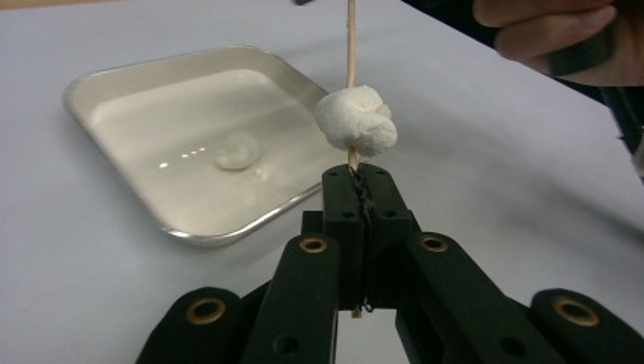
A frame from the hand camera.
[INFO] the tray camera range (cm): 22.1
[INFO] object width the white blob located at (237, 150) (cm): 2.8
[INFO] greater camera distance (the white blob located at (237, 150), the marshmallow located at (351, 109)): white blob
